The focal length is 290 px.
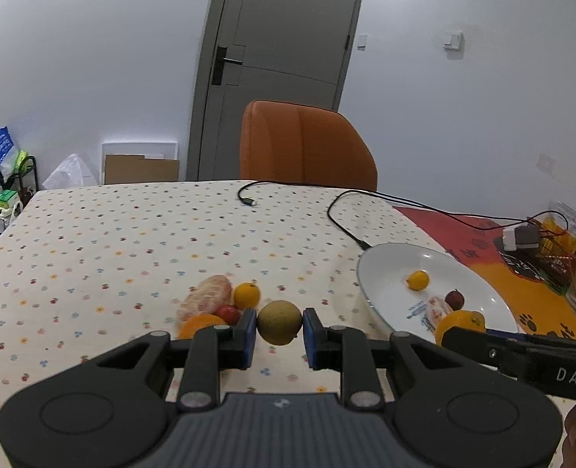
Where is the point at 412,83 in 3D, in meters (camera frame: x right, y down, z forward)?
(0.576, -0.699, 1.116)

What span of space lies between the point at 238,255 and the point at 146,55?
1494mm

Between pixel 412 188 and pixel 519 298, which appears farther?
pixel 412 188

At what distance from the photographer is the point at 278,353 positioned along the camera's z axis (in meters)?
0.216

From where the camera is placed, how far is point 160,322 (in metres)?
0.218

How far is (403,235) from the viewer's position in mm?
471

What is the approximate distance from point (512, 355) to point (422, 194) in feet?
3.781

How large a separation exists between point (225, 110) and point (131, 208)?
4.349 ft

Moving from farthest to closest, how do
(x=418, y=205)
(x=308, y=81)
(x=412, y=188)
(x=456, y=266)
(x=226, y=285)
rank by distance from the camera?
1. (x=308, y=81)
2. (x=412, y=188)
3. (x=418, y=205)
4. (x=456, y=266)
5. (x=226, y=285)

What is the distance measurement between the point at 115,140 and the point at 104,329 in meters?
1.558

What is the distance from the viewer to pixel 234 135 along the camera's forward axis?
160.0 cm

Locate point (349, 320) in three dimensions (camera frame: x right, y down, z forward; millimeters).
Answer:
(59, 82, 264)

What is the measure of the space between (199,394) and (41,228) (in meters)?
0.381

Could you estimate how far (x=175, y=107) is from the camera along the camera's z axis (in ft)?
4.654

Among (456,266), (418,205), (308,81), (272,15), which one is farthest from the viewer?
(308,81)

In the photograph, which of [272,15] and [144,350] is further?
[272,15]

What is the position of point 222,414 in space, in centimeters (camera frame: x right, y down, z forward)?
(-1.4, 3.8, 5.2)

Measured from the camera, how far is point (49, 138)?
1.175 meters

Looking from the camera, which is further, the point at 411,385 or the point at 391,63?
the point at 391,63

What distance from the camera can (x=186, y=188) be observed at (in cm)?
46.3

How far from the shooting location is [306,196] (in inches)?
20.84

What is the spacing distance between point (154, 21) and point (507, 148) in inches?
67.42

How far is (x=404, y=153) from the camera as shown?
122.4cm
